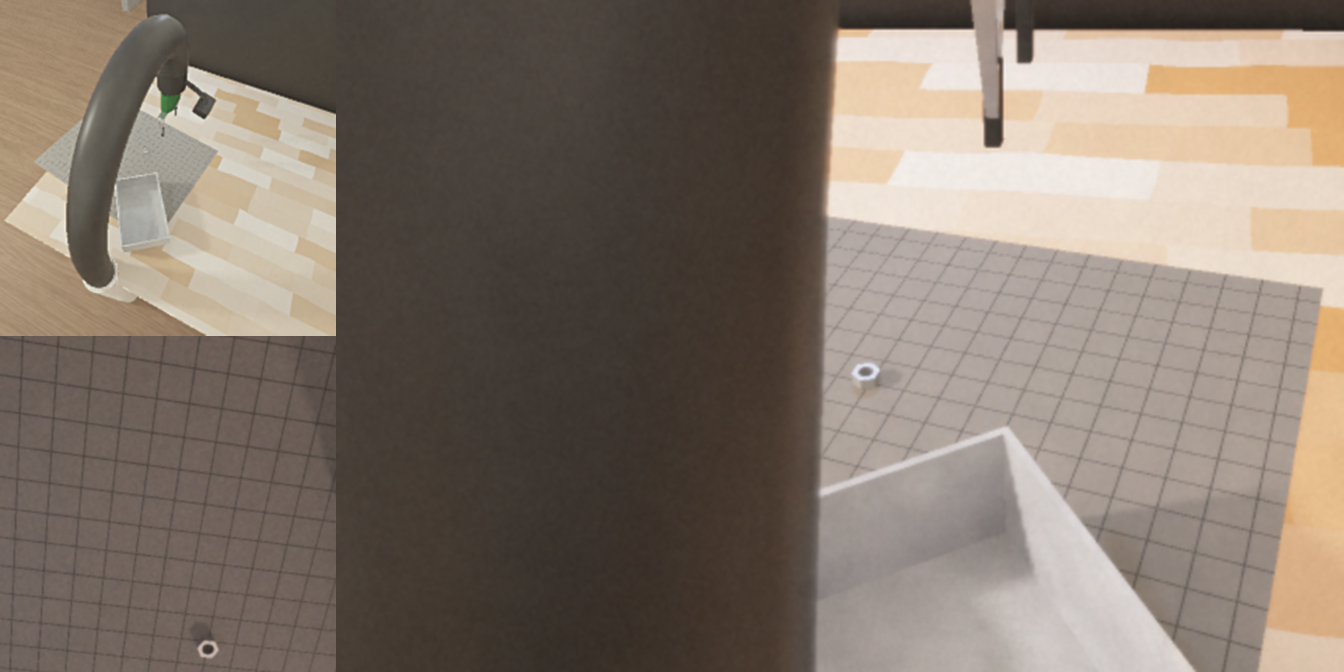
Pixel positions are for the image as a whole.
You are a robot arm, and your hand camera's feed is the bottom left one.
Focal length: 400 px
Question: What distance separates the spot at pixel (207, 528) from the camera (inches)? Leave out the unit.
Answer: 10

Question: What's the as-the-crow-flies distance from the spot at pixel (72, 664) to the nut @ (210, 650) (inches)? Leave out the unit.
Answer: 4

Question: The nut @ (210, 650) is less than 16 in from camera, true?
Answer: yes

